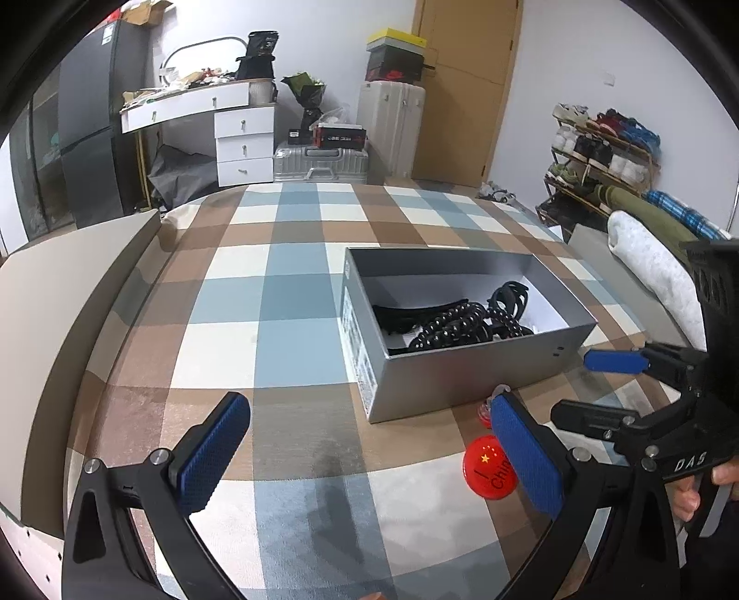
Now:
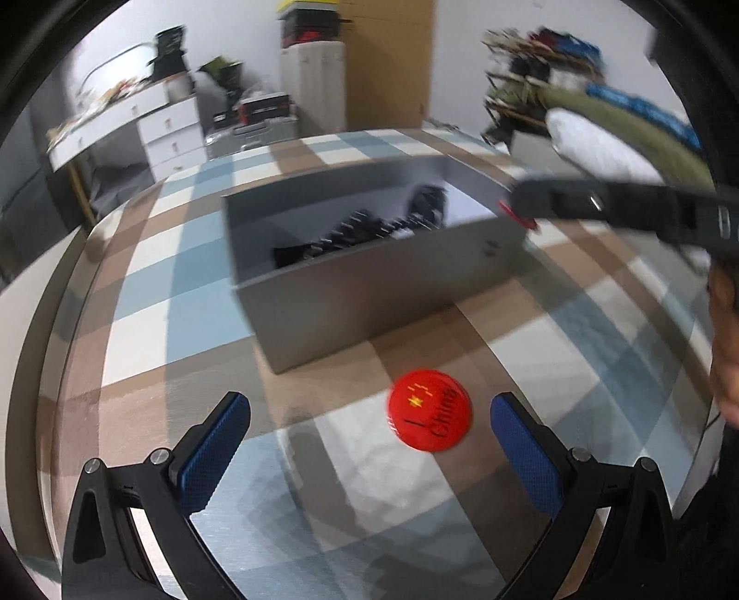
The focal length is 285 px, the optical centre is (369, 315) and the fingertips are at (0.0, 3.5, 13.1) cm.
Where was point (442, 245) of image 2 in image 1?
[525, 347]
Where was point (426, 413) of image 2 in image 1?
[491, 469]
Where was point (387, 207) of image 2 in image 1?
[475, 289]
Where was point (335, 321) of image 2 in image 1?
[431, 392]
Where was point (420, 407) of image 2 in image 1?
[488, 464]
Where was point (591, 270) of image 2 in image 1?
[624, 377]
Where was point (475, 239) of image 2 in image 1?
[550, 344]
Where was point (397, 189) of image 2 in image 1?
[485, 276]
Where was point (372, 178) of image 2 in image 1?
[468, 265]
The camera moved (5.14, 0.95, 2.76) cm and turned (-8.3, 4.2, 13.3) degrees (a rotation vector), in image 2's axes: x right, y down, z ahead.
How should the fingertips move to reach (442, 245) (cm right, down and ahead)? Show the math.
Same point in image 1: (525, 347)
Lens distortion: too large to triangulate
Depth by eye ≈ 13.5 cm
Right of the camera ≈ 3.6 cm
Down from the camera ≈ -3.5 cm
Offset = (right, down, depth) - fingertips = (3.6, -3.5, 13.5) - (0.0, 3.5, 13.1) = (3.6, -7.0, 0.4) cm
Between the fingers? no
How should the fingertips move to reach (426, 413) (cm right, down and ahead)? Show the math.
Same point in image 1: (491, 469)
Lens distortion: too large to triangulate
Depth by eye ≈ 12.9 cm
Right of the camera ≈ 2.7 cm
Down from the camera ≈ 4.7 cm
Offset = (right, down, depth) - fingertips = (2.7, 4.7, 12.9) - (0.0, 3.5, 13.1) = (2.7, 1.2, -0.2) cm
Between the fingers? maybe
